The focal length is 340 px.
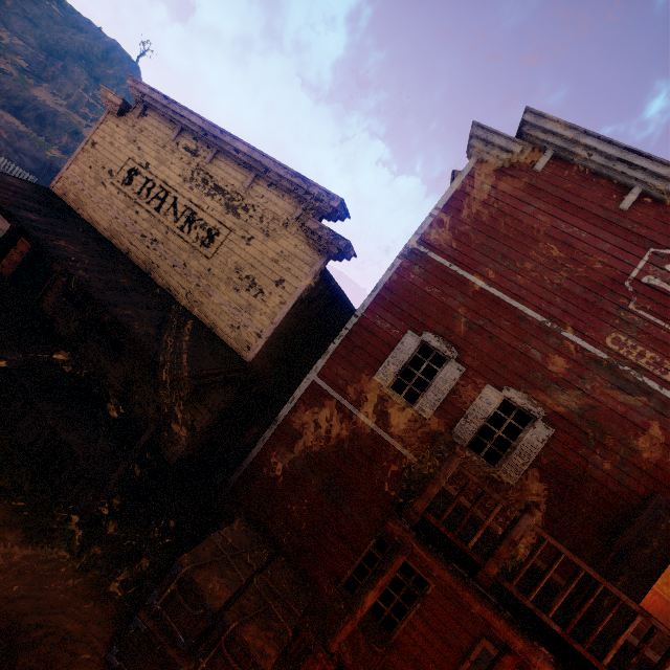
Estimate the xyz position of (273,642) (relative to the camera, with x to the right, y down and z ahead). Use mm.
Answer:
(-946, 4747, 5176)

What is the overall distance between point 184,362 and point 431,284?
5679mm

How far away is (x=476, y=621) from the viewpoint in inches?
252

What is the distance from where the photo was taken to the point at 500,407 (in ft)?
34.6

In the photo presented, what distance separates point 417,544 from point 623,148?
866cm

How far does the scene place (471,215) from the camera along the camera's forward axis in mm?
7848

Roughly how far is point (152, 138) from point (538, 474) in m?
14.0

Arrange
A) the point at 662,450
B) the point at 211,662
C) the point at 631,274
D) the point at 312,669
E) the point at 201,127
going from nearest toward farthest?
the point at 312,669 → the point at 211,662 → the point at 662,450 → the point at 631,274 → the point at 201,127

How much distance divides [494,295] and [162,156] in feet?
34.7

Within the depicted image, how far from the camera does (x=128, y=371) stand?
9.33m

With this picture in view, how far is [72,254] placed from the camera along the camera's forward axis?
8180 millimetres

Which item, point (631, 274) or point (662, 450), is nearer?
point (662, 450)

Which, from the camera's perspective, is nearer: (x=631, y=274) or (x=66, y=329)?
(x=631, y=274)

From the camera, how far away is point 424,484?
15.3ft

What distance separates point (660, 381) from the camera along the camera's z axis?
20.9 ft

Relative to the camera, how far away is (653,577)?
5.73m

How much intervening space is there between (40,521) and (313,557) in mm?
5361

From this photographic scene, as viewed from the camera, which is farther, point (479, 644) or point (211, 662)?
point (479, 644)

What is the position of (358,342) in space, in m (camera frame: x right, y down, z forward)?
(0.56, 0.19, 7.96)

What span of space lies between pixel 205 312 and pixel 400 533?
7.23m

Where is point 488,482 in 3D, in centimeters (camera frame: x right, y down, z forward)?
(311, 298, 679)

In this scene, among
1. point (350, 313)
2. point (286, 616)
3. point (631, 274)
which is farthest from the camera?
point (350, 313)

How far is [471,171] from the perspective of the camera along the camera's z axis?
805 centimetres
